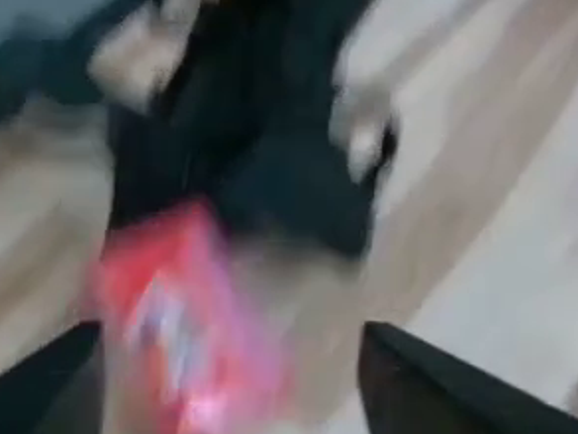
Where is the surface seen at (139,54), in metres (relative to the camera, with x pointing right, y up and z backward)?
(-0.085, 0.092, -0.356)

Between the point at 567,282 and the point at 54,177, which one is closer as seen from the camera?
the point at 54,177

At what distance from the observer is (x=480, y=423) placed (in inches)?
2.96

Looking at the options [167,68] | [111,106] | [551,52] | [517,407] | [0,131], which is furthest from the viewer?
[551,52]

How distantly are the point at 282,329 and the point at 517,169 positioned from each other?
0.174m

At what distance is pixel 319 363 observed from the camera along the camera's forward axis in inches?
12.65

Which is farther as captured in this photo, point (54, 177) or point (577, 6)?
point (577, 6)

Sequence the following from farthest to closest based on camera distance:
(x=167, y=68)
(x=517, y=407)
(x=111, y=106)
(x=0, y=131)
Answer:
1. (x=167, y=68)
2. (x=0, y=131)
3. (x=111, y=106)
4. (x=517, y=407)

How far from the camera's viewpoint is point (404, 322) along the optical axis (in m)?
0.343

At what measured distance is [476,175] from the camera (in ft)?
1.275

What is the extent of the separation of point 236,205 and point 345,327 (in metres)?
0.107

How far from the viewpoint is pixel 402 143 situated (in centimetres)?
38.3

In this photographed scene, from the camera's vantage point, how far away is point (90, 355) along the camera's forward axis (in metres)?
0.086

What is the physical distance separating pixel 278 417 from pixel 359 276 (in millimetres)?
85

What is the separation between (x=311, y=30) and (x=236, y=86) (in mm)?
35

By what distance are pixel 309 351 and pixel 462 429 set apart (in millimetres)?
247

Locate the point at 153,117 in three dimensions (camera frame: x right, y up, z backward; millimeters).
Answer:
(-52, 38, -242)

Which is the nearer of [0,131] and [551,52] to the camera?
[0,131]

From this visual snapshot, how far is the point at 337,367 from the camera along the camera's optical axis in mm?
323

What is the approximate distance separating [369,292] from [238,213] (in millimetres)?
110

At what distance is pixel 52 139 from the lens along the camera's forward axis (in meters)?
0.321

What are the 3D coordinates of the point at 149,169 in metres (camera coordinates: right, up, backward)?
(-0.055, 0.019, -0.248)

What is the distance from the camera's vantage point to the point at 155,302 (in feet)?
0.742
